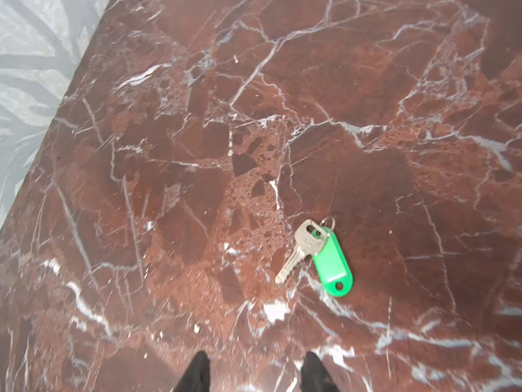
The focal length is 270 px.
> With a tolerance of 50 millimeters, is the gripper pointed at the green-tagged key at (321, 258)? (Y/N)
N.
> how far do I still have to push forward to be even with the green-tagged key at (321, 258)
10.2 centimeters.
